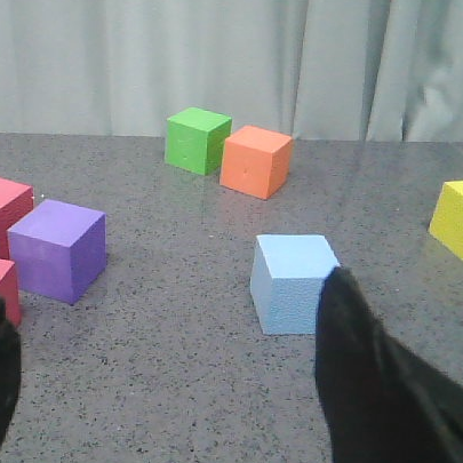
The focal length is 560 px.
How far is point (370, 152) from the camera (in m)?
0.778
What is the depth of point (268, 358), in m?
0.437
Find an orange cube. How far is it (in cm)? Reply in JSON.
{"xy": [256, 154], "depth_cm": 62.9}
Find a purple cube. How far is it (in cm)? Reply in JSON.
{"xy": [58, 240], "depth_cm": 45.5}
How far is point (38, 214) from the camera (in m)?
0.487
